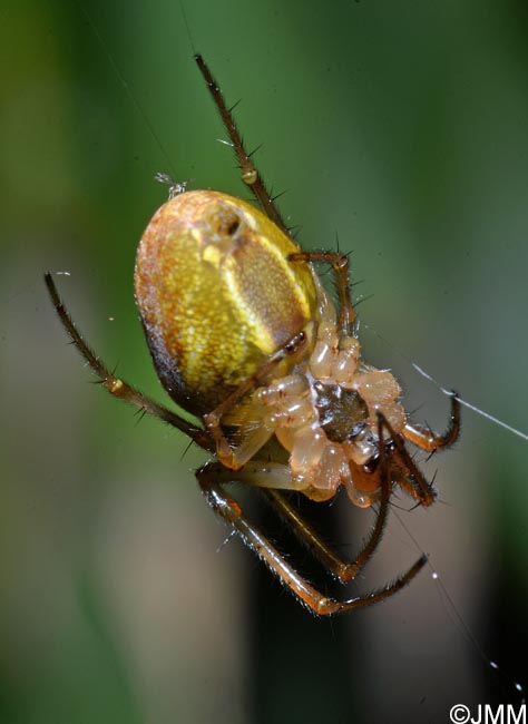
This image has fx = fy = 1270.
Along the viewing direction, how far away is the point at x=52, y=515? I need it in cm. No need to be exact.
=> 4 cm
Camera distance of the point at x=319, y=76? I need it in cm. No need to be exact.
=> 3 cm
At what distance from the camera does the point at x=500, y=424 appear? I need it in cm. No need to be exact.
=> 3 cm
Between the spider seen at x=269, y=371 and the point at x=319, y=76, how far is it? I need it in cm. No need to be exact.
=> 1 cm
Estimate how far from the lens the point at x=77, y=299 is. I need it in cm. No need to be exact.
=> 3 cm
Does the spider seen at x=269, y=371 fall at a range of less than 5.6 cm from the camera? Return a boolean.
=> true
